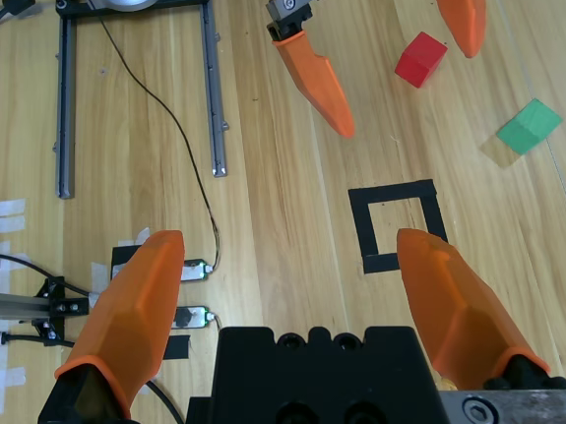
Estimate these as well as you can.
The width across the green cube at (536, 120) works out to 38 mm.
